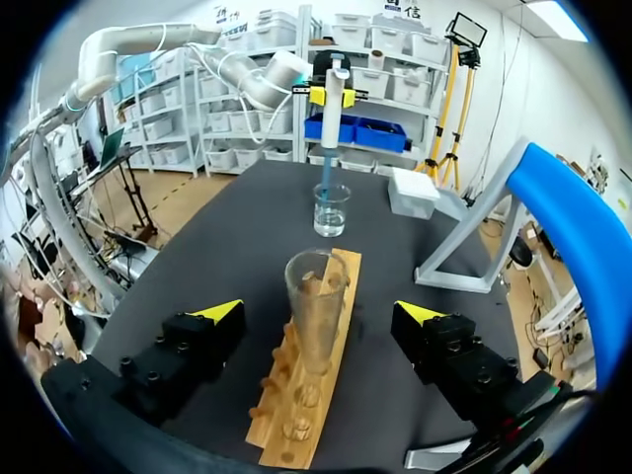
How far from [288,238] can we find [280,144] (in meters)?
1.993

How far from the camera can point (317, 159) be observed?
1891 mm

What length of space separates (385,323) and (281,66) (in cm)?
56.0

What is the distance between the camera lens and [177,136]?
6.523ft

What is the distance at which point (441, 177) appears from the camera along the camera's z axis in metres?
1.935

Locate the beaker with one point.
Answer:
(330, 208)

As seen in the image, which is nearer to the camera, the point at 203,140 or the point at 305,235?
the point at 305,235

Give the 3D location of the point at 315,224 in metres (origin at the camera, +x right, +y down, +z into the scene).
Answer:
(-0.009, -0.011, 0.396)

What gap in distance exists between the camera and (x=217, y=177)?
2223mm

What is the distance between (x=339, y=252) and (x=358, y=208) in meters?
0.246

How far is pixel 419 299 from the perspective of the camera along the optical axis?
0.287 meters

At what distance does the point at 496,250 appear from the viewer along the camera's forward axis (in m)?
1.506

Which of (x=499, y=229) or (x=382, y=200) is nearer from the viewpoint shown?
(x=382, y=200)

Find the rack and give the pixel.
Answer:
[297,425]

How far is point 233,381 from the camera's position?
184 mm

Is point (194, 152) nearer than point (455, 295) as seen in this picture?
No

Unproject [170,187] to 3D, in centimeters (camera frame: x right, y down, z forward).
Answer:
(-186.5, -54.0, 207.0)

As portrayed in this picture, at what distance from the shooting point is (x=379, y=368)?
207 millimetres

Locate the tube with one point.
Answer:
(316, 307)

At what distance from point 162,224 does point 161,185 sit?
1.025 meters
